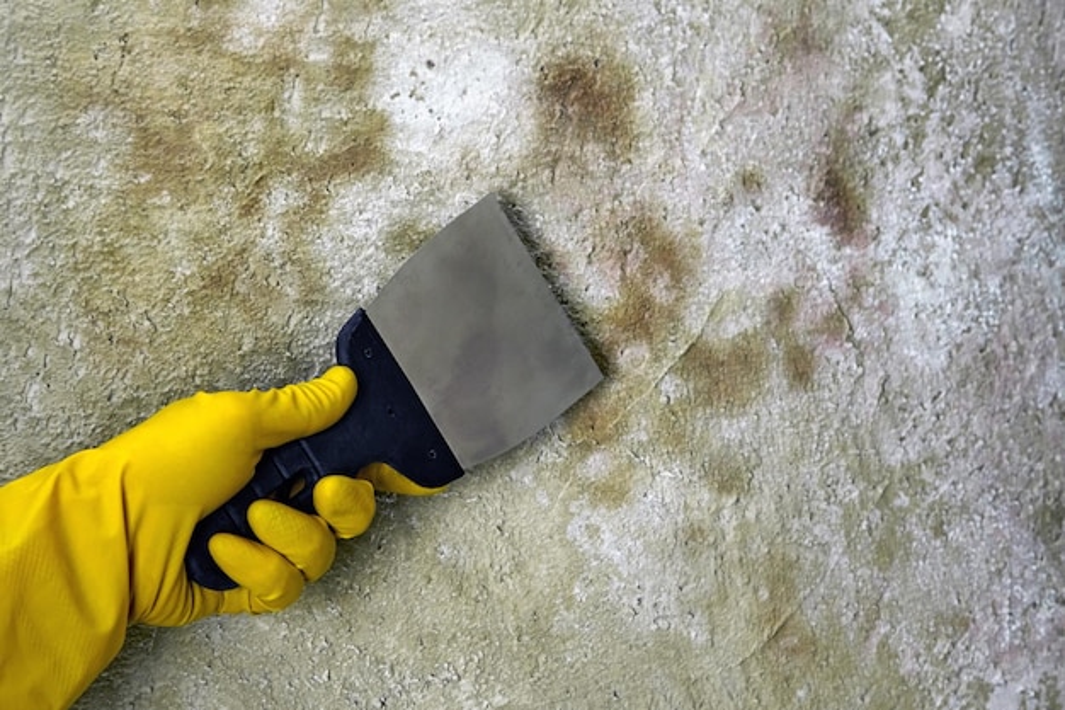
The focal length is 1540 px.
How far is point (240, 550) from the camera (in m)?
0.699
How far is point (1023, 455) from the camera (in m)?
0.730
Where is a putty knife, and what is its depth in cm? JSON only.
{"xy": [431, 375], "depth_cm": 71.7}
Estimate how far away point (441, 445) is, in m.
0.721
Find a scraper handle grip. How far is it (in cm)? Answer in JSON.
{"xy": [336, 450], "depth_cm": 72.0}
